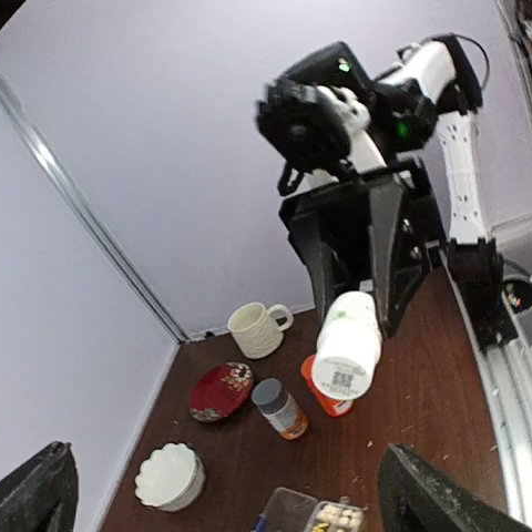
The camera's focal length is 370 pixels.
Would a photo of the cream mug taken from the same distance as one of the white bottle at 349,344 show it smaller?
No
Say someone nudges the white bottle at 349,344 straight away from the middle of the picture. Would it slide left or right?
Right
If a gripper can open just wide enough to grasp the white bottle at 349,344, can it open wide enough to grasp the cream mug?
No
